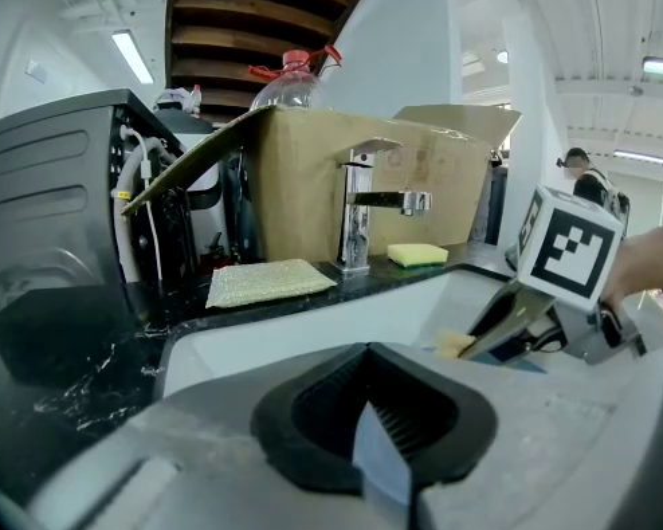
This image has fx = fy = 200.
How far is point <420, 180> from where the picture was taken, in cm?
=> Point <420, 180> sits about 34.0 centimeters away.
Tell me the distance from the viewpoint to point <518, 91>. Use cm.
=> It's 70.6 centimeters away.
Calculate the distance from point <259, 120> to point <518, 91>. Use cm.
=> My estimate is 169.4 centimeters.
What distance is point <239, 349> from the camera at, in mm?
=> Point <239, 349> sits about 195 millimeters away.
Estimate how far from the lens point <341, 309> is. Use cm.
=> Somewhere near 24.2 centimeters.
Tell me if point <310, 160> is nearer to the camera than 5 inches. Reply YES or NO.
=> NO
